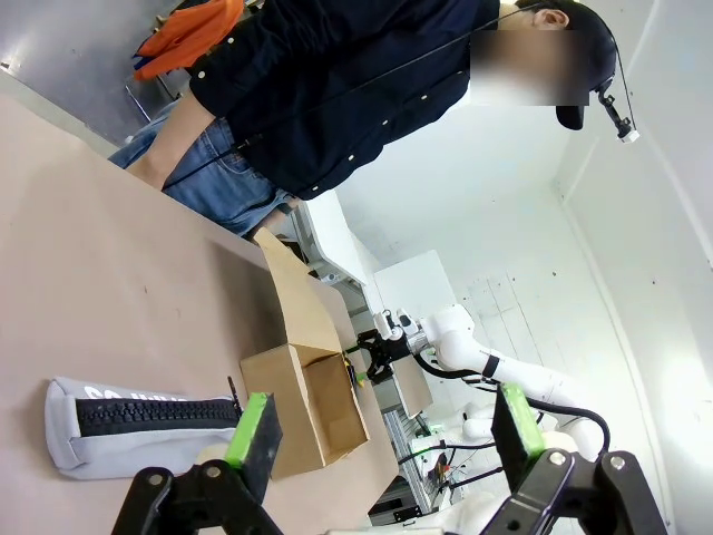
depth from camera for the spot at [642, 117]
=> ~181cm
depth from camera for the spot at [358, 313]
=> ~320cm
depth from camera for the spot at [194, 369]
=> ~46cm
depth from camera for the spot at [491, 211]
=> ~344cm
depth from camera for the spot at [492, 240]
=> ~339cm
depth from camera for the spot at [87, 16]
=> ~135cm
